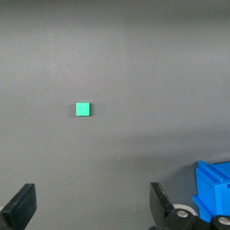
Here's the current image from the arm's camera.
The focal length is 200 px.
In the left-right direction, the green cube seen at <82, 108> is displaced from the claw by 57 millimetres to the left.
